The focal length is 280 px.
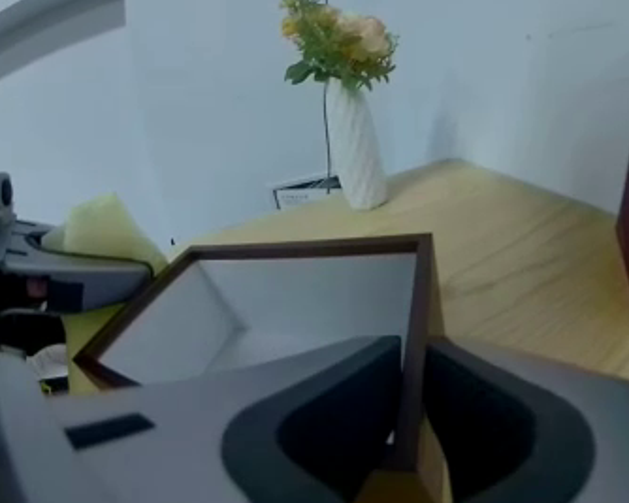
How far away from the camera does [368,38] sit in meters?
0.30

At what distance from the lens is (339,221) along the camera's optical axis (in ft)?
1.41

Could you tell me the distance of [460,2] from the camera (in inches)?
13.51

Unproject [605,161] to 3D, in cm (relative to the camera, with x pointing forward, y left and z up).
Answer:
(20.5, -33.5, 9.6)

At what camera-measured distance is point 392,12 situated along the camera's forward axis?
57.0cm

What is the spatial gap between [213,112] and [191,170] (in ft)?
0.64

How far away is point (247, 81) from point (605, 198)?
3.058 ft

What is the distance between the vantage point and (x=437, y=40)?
17.53 inches

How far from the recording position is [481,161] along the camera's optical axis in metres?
0.45

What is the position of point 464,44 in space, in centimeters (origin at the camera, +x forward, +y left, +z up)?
(37.9, -25.1, 37.9)

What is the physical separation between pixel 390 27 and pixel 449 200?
0.58 metres

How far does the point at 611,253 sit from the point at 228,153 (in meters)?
0.96

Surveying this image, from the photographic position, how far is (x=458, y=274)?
25.3 cm

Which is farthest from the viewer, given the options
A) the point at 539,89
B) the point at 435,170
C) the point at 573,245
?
the point at 435,170

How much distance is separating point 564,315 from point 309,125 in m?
0.88

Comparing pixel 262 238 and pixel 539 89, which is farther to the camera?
pixel 262 238

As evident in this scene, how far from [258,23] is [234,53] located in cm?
11.7

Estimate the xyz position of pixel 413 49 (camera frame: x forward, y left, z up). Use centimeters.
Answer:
(54.1, -20.9, 48.1)

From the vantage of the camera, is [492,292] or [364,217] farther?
[364,217]

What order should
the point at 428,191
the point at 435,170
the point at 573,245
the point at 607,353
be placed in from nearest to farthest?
the point at 607,353, the point at 573,245, the point at 428,191, the point at 435,170

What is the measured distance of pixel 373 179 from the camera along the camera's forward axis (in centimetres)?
40.7

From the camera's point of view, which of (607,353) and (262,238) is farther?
(262,238)

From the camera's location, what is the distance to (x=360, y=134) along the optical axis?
37.0 centimetres
